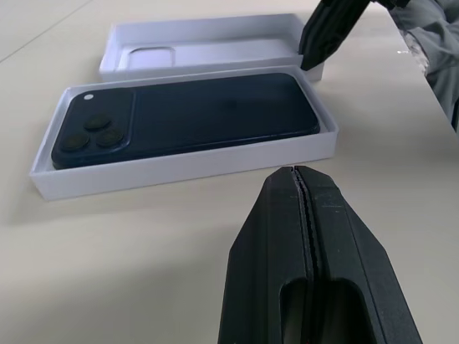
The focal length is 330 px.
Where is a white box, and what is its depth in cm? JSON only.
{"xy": [56, 184], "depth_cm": 17.5}
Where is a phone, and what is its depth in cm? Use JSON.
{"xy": [117, 124], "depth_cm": 20.1}
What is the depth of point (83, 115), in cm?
20.5
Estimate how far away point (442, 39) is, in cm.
81.8
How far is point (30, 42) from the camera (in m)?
0.32
